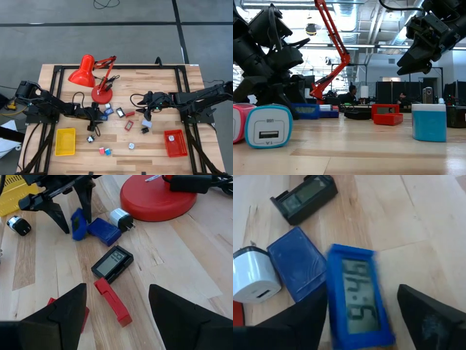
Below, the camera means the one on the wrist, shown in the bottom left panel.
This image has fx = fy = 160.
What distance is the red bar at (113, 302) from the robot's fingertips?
About 8.9 centimeters straight-line.
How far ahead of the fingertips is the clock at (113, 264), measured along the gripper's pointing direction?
Approximately 13.8 centimeters.
